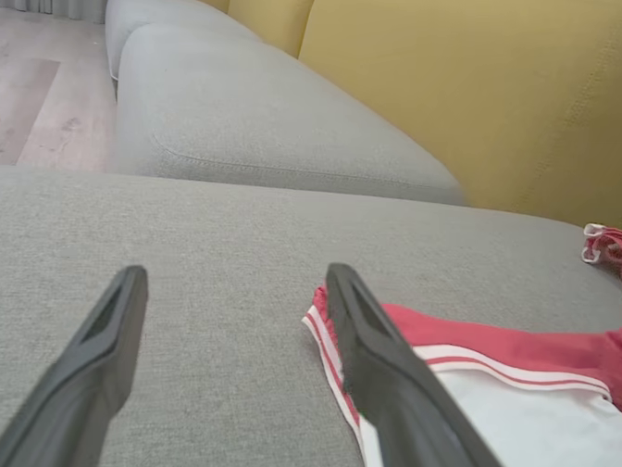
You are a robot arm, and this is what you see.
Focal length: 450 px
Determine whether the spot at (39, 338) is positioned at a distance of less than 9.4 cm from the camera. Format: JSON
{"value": false}

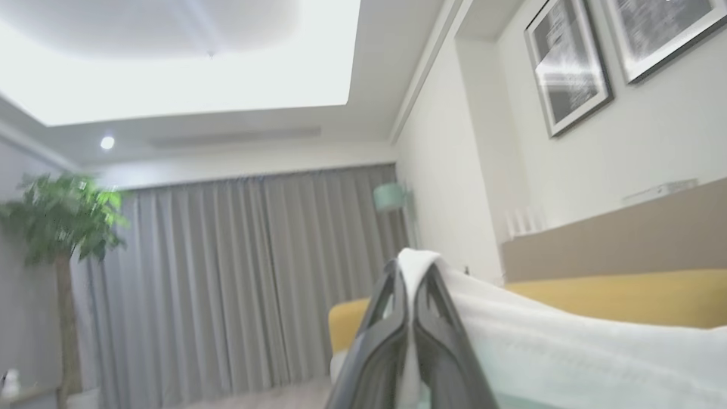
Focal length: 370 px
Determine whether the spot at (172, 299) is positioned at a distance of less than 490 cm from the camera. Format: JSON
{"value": true}

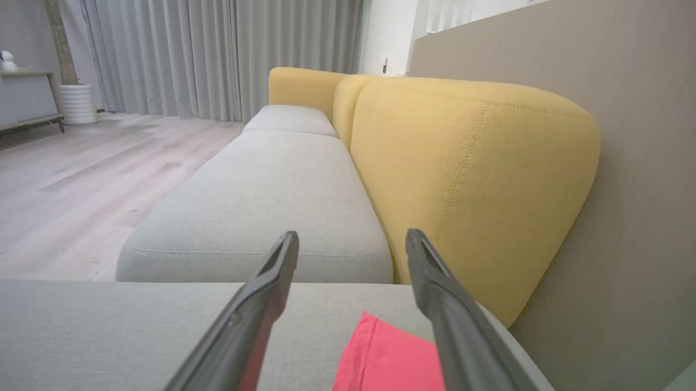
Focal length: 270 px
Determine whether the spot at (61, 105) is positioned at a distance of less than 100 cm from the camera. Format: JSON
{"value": false}

